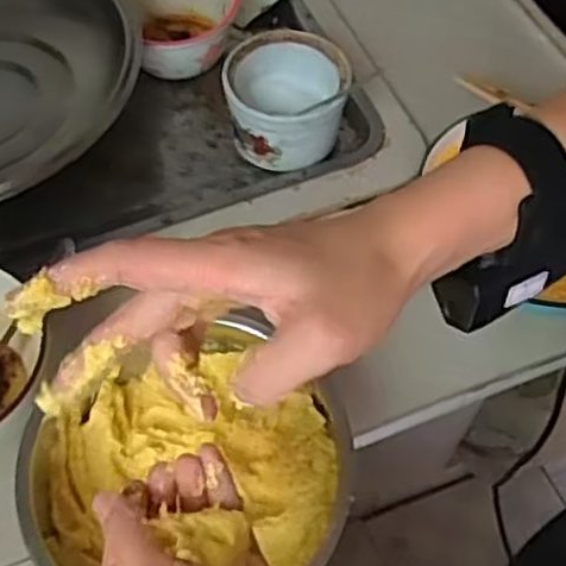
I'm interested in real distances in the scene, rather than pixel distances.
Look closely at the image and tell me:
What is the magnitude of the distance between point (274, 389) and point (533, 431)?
0.987 meters

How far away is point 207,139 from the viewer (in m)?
0.731

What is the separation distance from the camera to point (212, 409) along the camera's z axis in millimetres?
343

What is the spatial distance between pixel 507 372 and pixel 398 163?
0.202 meters

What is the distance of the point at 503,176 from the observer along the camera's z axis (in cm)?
32.7

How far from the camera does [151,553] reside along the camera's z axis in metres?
0.351

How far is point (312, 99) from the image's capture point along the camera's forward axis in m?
0.702

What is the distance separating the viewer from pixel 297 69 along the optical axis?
73.0 cm

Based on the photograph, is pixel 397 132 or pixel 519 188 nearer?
pixel 519 188

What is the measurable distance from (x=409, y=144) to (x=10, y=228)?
13.72 inches

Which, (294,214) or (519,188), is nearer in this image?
(519,188)

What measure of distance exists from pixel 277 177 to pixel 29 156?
211 mm

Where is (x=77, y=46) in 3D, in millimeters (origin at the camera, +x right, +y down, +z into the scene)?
(-183, -211, 710)

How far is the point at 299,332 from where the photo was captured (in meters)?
0.289

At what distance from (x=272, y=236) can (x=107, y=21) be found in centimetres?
47.0

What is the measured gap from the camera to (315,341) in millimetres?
289

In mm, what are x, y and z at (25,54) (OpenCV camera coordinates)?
(-239, -212, 737)

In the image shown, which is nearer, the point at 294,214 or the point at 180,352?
the point at 180,352

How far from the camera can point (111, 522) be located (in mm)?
359

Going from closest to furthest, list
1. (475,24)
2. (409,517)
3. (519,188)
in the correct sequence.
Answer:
(519,188) < (475,24) < (409,517)

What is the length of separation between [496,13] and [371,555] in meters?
0.799

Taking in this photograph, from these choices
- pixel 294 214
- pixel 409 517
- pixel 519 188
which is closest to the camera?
pixel 519 188

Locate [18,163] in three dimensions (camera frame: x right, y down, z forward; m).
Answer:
(-0.222, -0.101, 0.674)
